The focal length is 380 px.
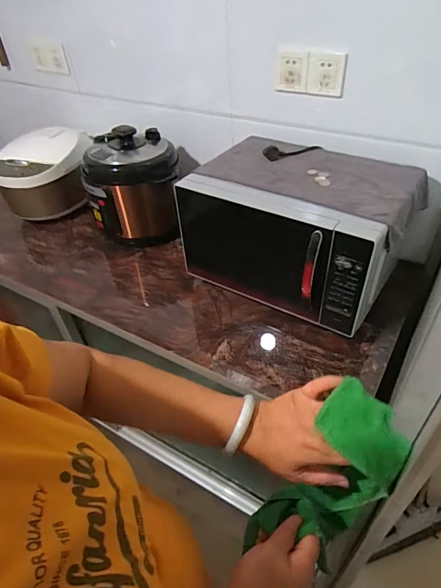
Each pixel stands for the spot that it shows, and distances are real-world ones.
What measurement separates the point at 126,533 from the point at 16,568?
8.6 cm

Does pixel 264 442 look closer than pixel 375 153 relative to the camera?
Yes

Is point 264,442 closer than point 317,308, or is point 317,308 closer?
point 264,442

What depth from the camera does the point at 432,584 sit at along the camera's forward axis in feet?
3.606

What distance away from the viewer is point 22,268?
1.143 meters

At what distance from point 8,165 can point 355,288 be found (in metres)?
1.076

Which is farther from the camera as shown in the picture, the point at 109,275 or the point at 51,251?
the point at 51,251

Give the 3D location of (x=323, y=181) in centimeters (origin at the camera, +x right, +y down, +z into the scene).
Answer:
(21.4, -23.1, 79.7)

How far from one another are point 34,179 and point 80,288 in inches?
15.80

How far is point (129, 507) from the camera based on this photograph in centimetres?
29.3

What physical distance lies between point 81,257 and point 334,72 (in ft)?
2.681

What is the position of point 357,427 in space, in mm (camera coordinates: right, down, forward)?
(137, 134, 368)

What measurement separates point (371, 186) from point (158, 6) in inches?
33.55

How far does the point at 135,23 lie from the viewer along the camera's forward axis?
1255mm

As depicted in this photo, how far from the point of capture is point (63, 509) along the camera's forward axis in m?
0.252

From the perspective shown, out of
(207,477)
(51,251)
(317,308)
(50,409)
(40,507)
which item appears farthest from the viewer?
(207,477)

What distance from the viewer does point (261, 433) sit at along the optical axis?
0.421m

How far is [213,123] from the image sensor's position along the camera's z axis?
1138mm

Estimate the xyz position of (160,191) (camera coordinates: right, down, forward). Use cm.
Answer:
(-17.0, -29.1, 112.5)

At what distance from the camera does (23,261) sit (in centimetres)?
116.5

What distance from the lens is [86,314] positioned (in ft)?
3.103

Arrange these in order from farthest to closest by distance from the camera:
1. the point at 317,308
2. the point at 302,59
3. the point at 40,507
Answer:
the point at 302,59
the point at 317,308
the point at 40,507

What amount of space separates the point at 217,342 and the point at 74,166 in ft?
2.385
